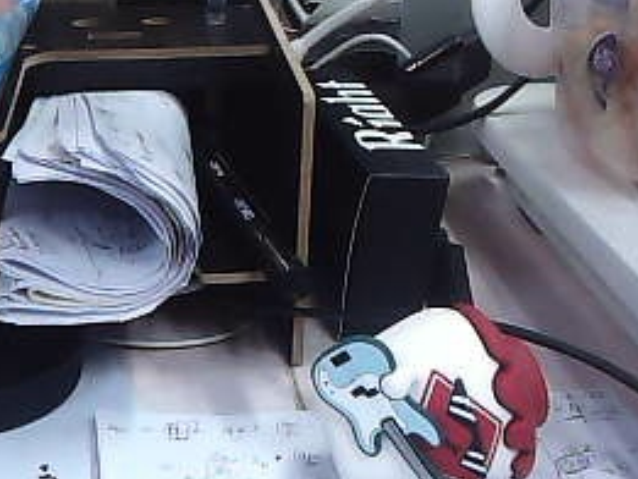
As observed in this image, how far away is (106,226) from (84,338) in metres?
0.06

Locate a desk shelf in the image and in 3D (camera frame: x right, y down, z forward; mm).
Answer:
[128, 62], at (-90, -84, 525)

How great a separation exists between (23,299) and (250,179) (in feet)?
0.46

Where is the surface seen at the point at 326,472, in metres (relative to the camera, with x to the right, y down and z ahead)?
(0.003, 0.087, 0.413)

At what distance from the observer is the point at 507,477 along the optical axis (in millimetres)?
383

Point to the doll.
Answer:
[426,409]

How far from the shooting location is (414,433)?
0.37 m

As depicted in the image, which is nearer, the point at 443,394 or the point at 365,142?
the point at 443,394

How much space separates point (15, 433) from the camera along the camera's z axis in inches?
16.62

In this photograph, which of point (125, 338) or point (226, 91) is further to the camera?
point (226, 91)

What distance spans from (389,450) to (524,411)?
1.83 inches

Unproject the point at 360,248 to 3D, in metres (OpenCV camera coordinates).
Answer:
(0.018, 0.004, 0.484)

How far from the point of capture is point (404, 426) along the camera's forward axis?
1.202 feet

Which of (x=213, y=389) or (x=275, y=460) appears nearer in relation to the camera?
(x=275, y=460)

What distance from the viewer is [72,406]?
442 millimetres

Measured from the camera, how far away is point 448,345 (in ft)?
1.25

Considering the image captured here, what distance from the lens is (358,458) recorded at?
38.1 cm

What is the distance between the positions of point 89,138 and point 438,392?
6.34 inches

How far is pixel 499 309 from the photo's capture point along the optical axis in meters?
0.55
